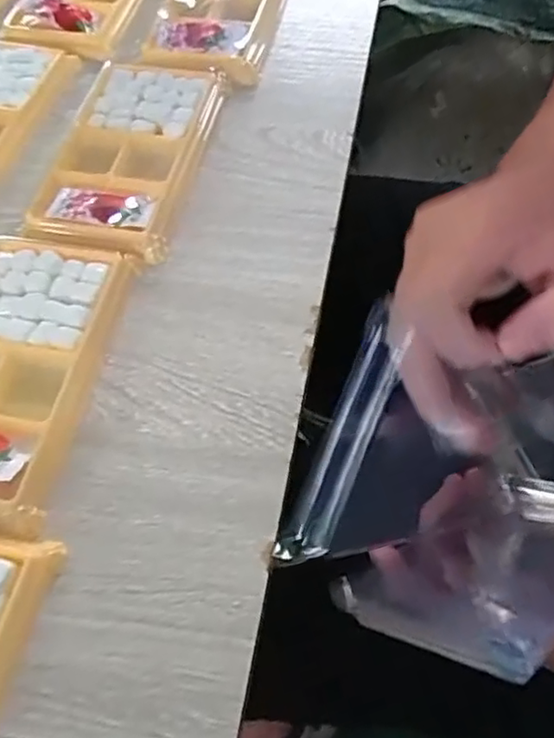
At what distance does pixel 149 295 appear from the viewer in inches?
12.28

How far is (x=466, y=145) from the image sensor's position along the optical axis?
2.885 feet

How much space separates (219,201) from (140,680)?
22.5 cm

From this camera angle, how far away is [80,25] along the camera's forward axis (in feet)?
1.354

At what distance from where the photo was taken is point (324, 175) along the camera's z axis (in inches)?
13.53

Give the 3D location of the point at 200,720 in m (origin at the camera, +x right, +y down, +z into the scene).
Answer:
(-0.026, 0.120, 0.231)

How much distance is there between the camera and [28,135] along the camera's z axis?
1.239 ft

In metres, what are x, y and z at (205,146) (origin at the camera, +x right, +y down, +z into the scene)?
(-0.040, -0.125, 0.355)

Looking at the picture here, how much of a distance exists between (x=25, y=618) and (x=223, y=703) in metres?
0.079

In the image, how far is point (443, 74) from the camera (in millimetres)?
789

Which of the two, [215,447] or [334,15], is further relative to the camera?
[334,15]

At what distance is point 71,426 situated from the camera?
0.921 ft

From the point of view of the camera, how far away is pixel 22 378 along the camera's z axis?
294 mm

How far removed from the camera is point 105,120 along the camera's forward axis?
1.185 feet

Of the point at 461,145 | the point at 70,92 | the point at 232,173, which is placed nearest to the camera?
the point at 232,173

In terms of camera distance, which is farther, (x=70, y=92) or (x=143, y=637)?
(x=70, y=92)

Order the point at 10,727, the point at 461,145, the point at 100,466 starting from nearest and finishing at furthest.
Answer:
the point at 10,727 < the point at 100,466 < the point at 461,145

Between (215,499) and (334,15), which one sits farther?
(334,15)

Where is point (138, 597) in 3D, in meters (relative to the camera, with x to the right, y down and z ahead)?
(-0.051, 0.085, 0.251)

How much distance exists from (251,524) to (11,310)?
151 mm

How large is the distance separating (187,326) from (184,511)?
0.282 ft

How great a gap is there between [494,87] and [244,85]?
0.583 meters

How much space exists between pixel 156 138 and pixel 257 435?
18.4cm
